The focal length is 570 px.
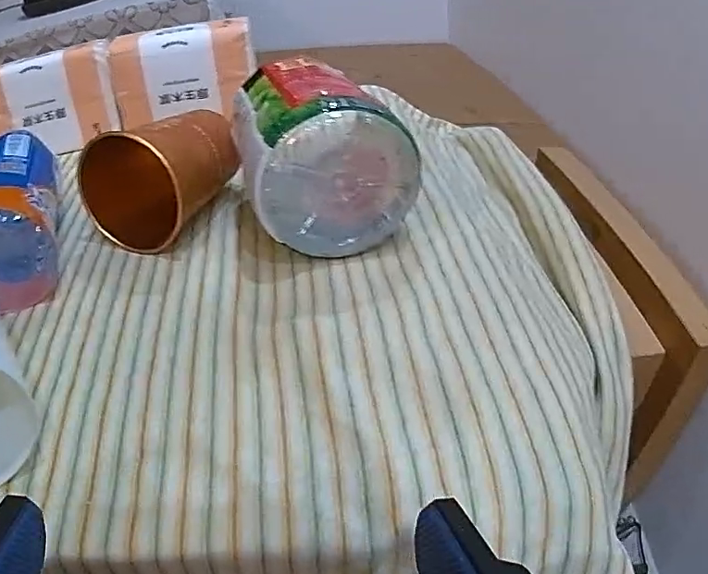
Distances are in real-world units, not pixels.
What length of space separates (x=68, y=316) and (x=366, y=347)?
153mm

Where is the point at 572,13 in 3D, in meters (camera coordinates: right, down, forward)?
(0.483, -0.572, 1.040)

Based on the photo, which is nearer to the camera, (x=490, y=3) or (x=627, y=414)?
(x=627, y=414)

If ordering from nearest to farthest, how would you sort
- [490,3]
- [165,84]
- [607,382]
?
1. [607,382]
2. [165,84]
3. [490,3]

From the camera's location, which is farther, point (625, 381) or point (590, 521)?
point (625, 381)

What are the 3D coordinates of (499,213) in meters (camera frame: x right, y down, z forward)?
(0.095, -0.048, 0.361)

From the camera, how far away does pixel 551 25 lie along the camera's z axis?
113.6cm

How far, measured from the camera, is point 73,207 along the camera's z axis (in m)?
0.353

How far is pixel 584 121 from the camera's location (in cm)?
109.8

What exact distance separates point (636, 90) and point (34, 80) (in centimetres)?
94.0

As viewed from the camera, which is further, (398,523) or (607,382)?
(607,382)

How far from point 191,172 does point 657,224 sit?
2.889 ft

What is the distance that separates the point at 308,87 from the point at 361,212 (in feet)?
0.220

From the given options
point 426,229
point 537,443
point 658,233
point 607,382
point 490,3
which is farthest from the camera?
point 490,3

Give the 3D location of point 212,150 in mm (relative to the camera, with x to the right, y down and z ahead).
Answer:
(-79, -80, 317)

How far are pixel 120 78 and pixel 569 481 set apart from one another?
1.329ft

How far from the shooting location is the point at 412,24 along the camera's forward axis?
68.44 inches

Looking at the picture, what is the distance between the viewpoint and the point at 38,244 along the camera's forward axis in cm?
25.4

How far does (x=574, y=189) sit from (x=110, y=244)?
0.341m

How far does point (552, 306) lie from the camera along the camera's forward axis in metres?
0.289

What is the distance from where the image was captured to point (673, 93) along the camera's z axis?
2.615 ft

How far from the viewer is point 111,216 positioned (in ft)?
1.032

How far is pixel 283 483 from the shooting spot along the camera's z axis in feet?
0.639
